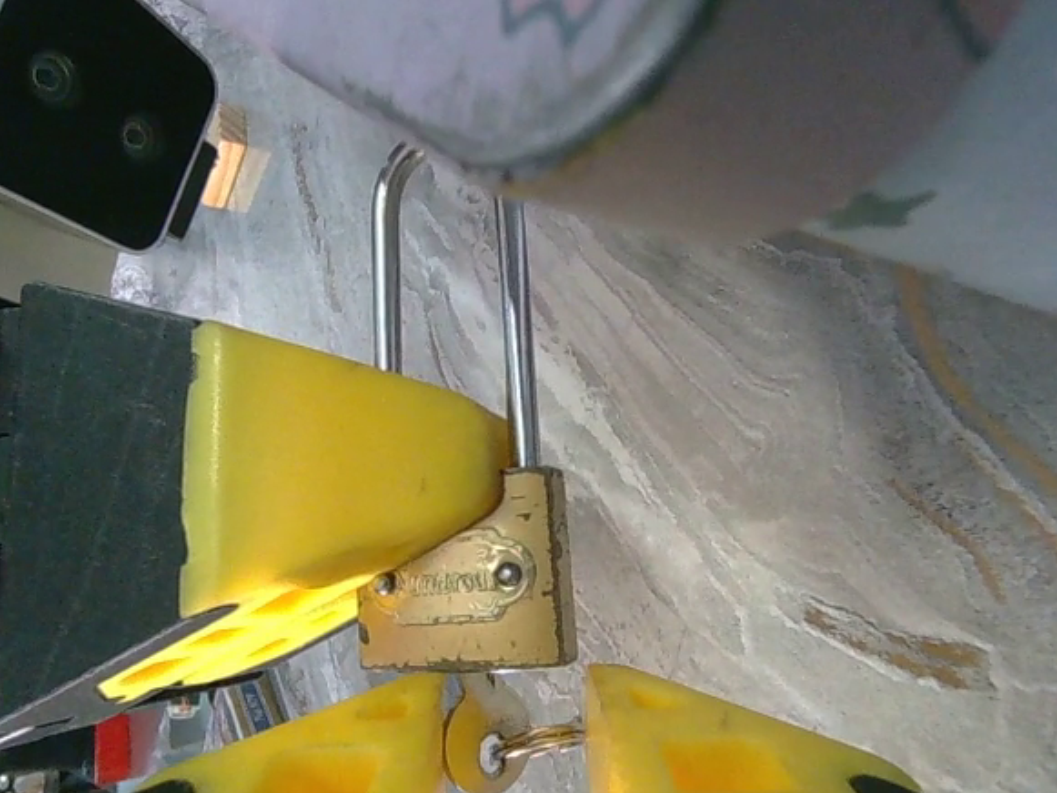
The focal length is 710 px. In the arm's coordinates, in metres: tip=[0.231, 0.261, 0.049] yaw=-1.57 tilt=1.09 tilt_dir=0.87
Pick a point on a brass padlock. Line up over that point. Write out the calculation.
Brass padlock: pixel (468, 597)
Going straight down, the gripper lands at: (523, 702)
Gap right in the picture ≈ 0.000 m
Gap up in the picture ≈ 0.014 m
Picture right, in the arm's axes = (cos(yaw), sin(yaw)) = (cos(-1.57), sin(-1.57)) = (0.001, -1.000)
Picture up, in the arm's axes = (-sin(yaw), cos(yaw)) = (1.000, 0.001)
Move = gap right · picture right + gap up · picture up = 0.000 · (0.001, -1.000) + 0.014 · (1.000, 0.001) = (0.014, 0.000) m
Goal = tip + move = (0.231, 0.261) + (0.014, 0.000) = (0.245, 0.261) m
Length of the move = √(0.014² + 0.000²) = 0.014 m
Lined up already (within 0.02 m)? 0.014 < 0.02, so yes
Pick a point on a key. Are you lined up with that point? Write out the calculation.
Key: pixel (472, 746)
Going straight down, the gripper lands at: (523, 702)
Gap right in the picture ≈ -0.004 m
Gap up in the picture ≈ -0.005 m
Picture right, in the arm's axes = (cos(yaw), sin(yaw)) = (cos(-1.57), sin(-1.57)) = (0.001, -1.000)
Picture up, in the arm's axes = (-sin(yaw), cos(yaw)) = (1.000, 0.001)
Move = gap right · picture right + gap up · picture up = -0.004 · (0.001, -1.000) + (-0.005) · (1.000, 0.001) = (-0.005, 0.004) m
Goal = tip + move = (0.231, 0.261) + (-0.005, 0.004) = (0.226, 0.265) m
Length of the move = √((-0.005)² + 0.004²) = 0.006 m
Lined up (within 0.02 m)? 0.006 < 0.02, so yes
